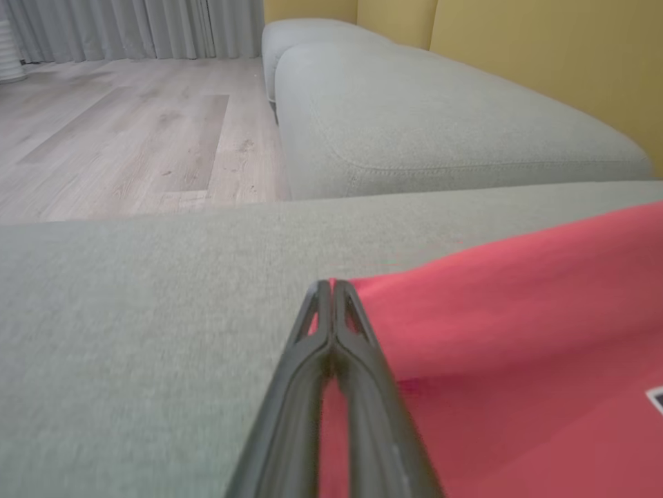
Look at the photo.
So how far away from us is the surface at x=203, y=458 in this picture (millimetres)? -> About 117 millimetres.
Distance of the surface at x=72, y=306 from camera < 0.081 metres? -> no
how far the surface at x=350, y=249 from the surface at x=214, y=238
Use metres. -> approx 0.095 metres
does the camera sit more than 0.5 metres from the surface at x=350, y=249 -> no
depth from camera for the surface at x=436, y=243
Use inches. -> I'd estimate 9.0 inches.
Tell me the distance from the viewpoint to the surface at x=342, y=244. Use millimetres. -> 229 millimetres or so.
